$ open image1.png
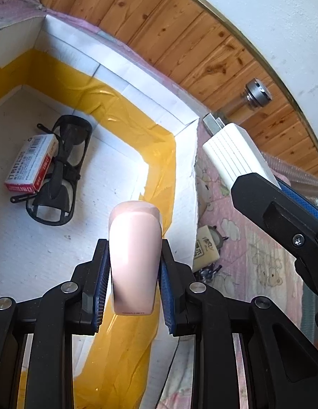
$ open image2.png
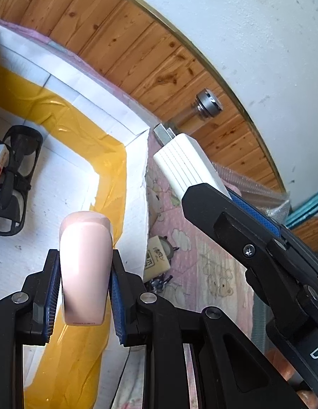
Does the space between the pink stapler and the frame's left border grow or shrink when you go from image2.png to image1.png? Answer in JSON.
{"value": "grow"}
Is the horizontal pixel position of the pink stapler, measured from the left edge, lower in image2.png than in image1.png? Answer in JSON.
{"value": "yes"}
